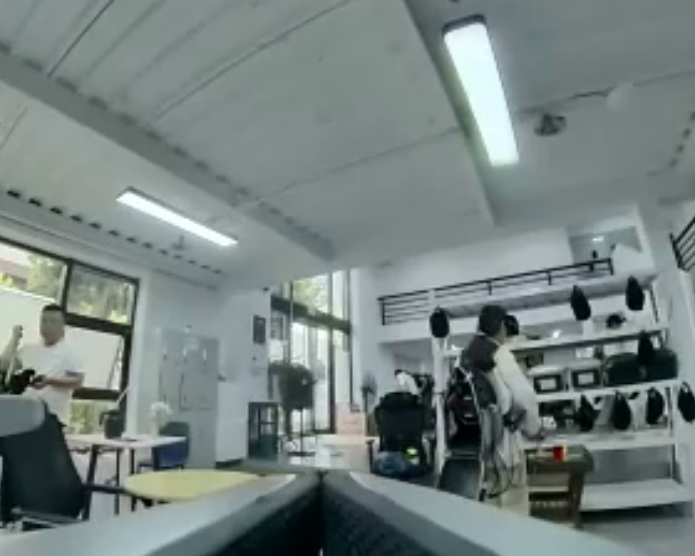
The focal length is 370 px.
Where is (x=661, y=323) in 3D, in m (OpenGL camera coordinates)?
(2.510, -0.347, -2.516)

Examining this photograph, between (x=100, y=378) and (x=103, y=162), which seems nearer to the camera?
(x=103, y=162)

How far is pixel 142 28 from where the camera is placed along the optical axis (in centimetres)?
165.1

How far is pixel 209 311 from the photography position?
16.047 feet

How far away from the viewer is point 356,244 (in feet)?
14.556

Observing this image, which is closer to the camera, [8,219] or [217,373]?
[8,219]

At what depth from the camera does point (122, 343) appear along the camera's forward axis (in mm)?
4092

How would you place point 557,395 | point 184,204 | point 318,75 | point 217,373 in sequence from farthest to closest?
point 217,373, point 184,204, point 557,395, point 318,75

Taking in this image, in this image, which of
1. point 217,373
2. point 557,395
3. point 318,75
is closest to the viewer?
point 318,75

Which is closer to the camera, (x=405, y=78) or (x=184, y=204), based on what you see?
(x=405, y=78)

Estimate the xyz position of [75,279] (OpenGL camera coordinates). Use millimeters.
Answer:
(-3123, 2, -3696)

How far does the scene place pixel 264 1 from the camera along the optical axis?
161.4 centimetres

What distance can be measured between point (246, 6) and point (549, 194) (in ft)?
10.429

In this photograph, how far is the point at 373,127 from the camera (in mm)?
2584

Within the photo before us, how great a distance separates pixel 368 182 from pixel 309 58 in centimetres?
140.4

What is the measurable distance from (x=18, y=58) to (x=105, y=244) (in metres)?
2.537

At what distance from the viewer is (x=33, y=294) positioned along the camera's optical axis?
10.803 feet

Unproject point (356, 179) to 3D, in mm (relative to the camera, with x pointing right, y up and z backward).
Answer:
(80, 854, -3205)

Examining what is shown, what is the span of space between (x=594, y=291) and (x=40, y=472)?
3667mm

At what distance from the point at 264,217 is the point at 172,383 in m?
2.241

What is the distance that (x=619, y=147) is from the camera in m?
2.729

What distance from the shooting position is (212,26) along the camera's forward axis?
1.714 meters

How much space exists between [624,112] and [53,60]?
3871 millimetres
